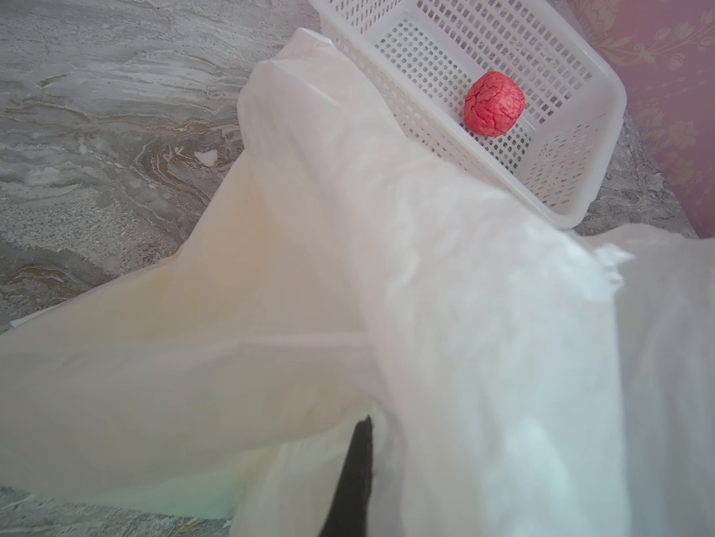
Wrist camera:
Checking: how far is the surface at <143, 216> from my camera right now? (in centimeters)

I'd estimate 28.7 cm.

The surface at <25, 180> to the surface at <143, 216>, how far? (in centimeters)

I get 9.1 cm.

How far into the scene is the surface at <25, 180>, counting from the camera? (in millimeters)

The surface at <25, 180> sits about 271 mm away.

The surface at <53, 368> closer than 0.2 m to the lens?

no

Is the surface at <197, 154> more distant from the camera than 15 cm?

yes

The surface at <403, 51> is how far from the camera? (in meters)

About 0.413 m from the camera.

